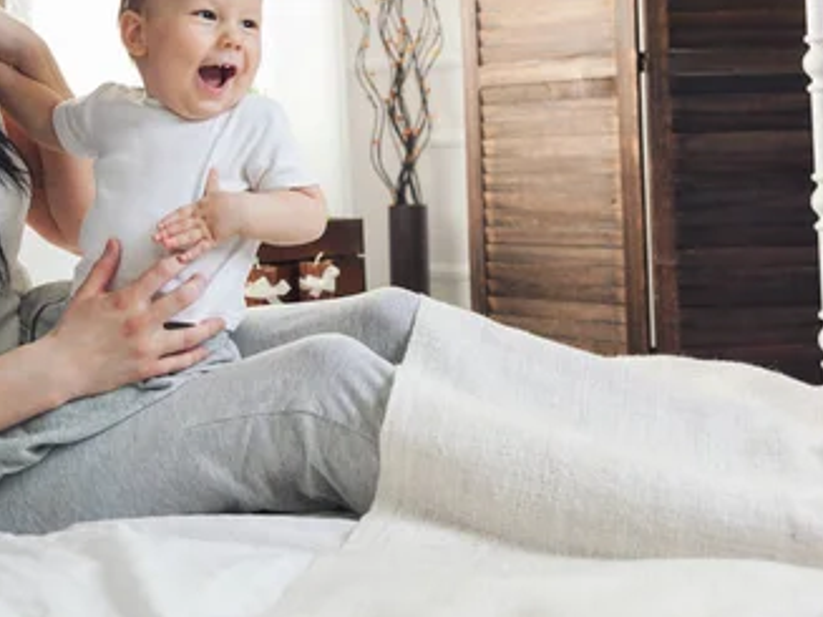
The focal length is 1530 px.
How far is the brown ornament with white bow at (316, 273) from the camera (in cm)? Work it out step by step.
Opposite edges: (320, 252), (320, 299)
Physical size: about 10.6 cm
Apparent size = 299 - 252 = 47 px
Depth = focal length * physical size / apparent size = 1530 * 10.6 / 47 = 345.1 cm
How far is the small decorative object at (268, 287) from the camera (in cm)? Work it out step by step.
Opposite edges: (245, 287), (292, 286)
Physical size: about 10.4 cm
Apparent size = sqrt((292 - 245)^2 + (287 - 286)^2) = 47 px
Depth = focal length * physical size / apparent size = 1530 * 10.4 / 47 = 338.6 cm
